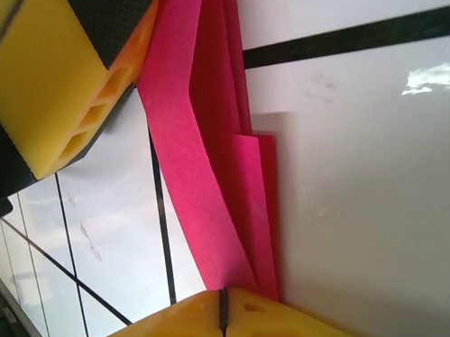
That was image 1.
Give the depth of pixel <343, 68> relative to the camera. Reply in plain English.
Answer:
The camera is 6cm from pixel <343, 68>.
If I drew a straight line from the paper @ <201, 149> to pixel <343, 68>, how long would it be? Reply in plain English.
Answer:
Estimated: 4cm.
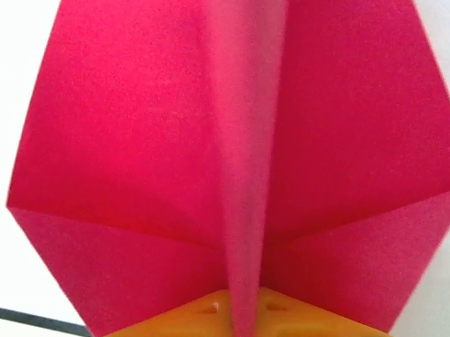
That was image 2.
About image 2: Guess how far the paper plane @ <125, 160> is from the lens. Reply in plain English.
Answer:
About 9cm.
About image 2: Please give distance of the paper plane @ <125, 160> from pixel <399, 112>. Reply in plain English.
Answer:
Close to 6cm.
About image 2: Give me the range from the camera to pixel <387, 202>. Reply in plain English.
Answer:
It's about 8cm away.
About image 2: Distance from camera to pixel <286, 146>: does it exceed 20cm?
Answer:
No.
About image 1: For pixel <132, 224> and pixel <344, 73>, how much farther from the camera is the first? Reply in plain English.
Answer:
Estimated 7cm.
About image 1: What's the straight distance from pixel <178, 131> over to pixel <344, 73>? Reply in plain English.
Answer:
Somewhere around 4cm.
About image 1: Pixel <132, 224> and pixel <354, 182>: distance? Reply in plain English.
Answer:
About 9cm, straight-line.
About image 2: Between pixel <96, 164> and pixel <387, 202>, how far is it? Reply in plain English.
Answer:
Around 7cm, point to point.
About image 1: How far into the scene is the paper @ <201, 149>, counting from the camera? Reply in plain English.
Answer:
That's 8cm.
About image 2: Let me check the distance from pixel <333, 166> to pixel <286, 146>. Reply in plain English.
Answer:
1cm or so.
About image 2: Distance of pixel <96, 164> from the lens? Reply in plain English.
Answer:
The camera is 9cm from pixel <96, 164>.
